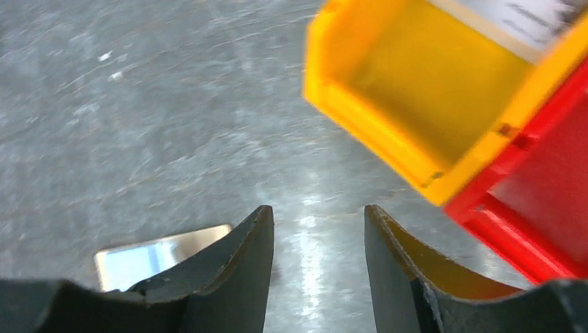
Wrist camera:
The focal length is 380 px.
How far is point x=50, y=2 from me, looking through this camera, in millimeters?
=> Maybe 412 mm.
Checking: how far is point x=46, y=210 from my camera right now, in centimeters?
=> Estimated at 42.5 cm.
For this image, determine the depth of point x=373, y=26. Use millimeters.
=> Somewhere near 251 mm.
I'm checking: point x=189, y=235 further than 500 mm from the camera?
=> no
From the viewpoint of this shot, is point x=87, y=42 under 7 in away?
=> no
